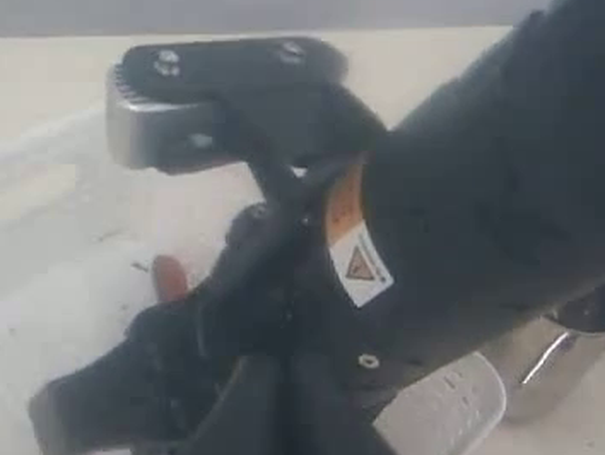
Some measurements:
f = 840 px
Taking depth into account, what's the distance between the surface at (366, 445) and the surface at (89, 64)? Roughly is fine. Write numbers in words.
Fifty-four centimetres.
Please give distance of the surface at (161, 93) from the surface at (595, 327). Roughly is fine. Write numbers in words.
Twenty-seven centimetres.
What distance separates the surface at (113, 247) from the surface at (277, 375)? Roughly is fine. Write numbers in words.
Thirty-eight centimetres.
